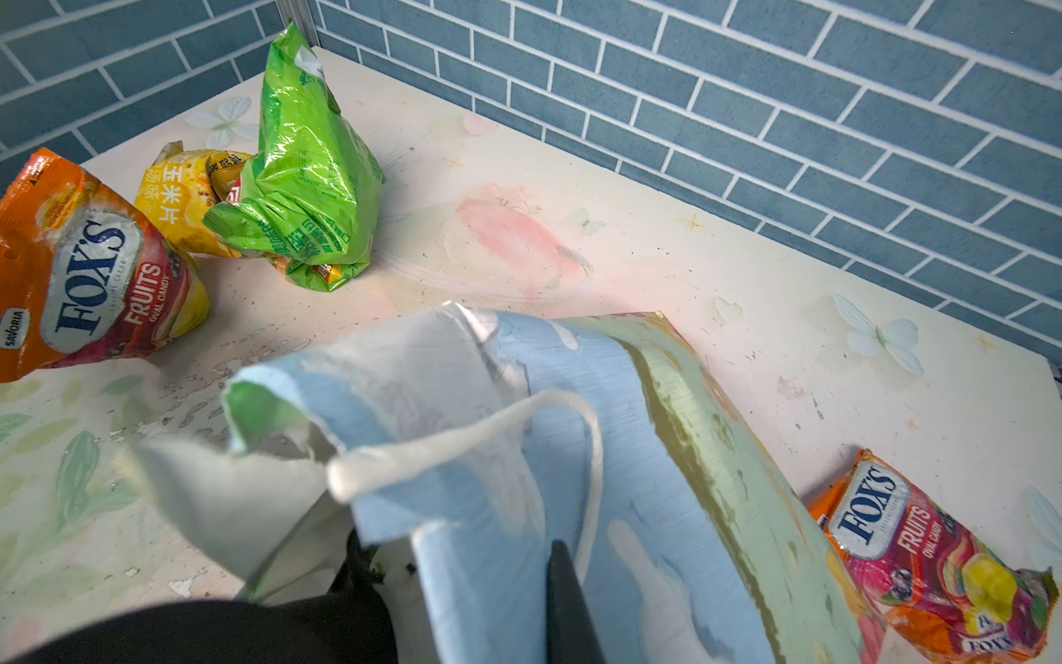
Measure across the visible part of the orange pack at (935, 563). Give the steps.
True size ≈ 9.3 cm
Opposite edges: (893, 627), (961, 524)
Size in the image = √((961 - 893)² + (627 - 524)²) = 123 px
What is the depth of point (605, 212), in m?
0.495
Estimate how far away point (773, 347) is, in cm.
42.0
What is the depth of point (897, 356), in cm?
43.8
